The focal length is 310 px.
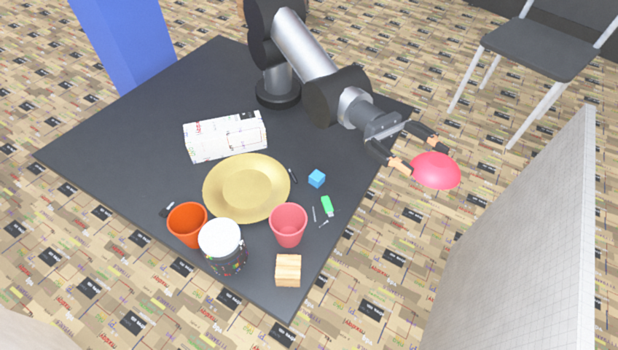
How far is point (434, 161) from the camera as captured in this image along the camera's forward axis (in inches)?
20.10

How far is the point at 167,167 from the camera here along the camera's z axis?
764 millimetres

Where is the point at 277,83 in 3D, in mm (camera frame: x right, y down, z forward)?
(-89, -256, 863)

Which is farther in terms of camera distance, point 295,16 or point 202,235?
point 295,16

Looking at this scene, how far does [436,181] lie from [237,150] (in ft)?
1.61

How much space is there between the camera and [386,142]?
2.761ft

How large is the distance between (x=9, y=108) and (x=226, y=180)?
6.170 feet

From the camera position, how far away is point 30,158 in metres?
1.55

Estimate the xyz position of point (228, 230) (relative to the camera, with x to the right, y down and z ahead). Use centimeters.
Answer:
(-14.4, 10.0, 55.2)

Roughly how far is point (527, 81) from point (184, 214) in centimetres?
239.7

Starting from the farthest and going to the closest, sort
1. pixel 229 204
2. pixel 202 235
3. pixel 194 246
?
1. pixel 229 204
2. pixel 194 246
3. pixel 202 235

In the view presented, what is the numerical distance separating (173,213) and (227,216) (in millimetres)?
114

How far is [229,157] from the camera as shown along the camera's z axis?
77.1 centimetres

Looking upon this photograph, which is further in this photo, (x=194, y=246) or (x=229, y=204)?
(x=229, y=204)

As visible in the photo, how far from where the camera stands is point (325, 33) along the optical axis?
2407 millimetres

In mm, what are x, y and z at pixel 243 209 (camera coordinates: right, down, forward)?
(-147, 78, 692)

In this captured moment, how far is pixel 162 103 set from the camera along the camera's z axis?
2.978ft

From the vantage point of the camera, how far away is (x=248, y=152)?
80.2 cm

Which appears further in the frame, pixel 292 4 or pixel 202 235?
pixel 292 4

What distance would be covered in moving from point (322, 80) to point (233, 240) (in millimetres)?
354

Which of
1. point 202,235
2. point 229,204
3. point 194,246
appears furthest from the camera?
point 229,204

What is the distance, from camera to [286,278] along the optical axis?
562 mm

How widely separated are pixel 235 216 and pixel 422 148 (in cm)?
130.1
